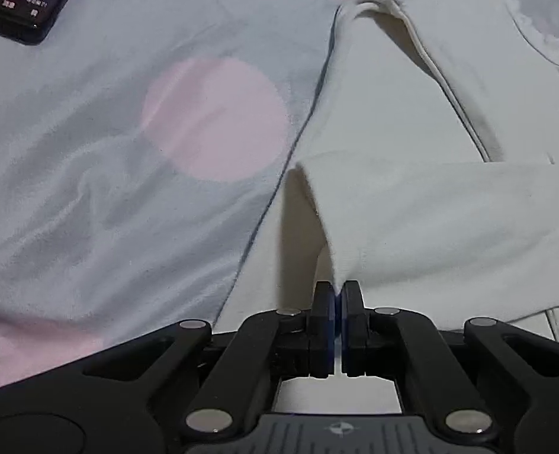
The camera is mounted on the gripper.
camera depth of the pale blue bedspread located at x=101, y=124 = 0.169 m
